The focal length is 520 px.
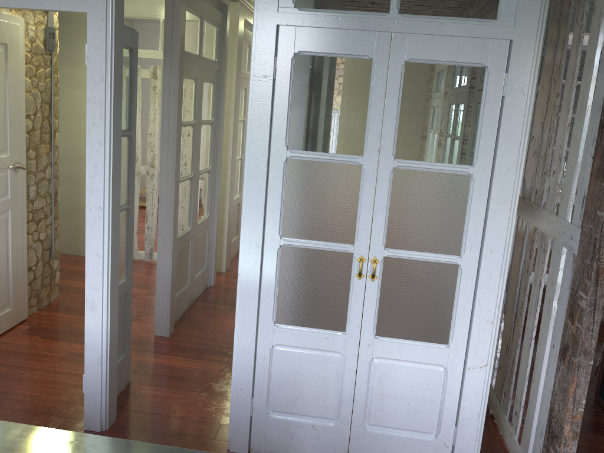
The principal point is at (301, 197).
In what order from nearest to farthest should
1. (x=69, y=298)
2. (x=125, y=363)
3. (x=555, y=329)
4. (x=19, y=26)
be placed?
(x=555, y=329), (x=125, y=363), (x=19, y=26), (x=69, y=298)

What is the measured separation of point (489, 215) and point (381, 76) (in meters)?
0.81

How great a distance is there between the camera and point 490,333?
2489 mm

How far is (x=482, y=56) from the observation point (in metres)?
2.30

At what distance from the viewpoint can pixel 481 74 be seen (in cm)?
233

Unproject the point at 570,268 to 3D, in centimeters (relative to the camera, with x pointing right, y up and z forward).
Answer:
(121, -32, 236)

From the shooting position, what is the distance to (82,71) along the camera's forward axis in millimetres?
5447

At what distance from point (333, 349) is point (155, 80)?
3.81 metres

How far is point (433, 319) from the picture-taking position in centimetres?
254

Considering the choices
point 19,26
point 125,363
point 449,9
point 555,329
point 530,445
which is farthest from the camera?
point 19,26

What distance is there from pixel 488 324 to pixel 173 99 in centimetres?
254

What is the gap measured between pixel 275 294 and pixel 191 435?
99 cm

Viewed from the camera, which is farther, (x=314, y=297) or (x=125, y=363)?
(x=125, y=363)

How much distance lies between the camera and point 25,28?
3808 millimetres

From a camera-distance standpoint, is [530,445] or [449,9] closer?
[449,9]

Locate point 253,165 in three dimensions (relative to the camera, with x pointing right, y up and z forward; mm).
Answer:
(-229, 152, 2493)

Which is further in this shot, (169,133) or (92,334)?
(169,133)

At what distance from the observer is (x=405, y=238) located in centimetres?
249

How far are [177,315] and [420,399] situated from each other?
7.65 feet

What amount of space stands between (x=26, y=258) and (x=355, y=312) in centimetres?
281

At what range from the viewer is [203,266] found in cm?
498

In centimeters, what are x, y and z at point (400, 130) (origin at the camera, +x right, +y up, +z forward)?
(45, 31, 241)

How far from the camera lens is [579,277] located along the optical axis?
88.3 inches
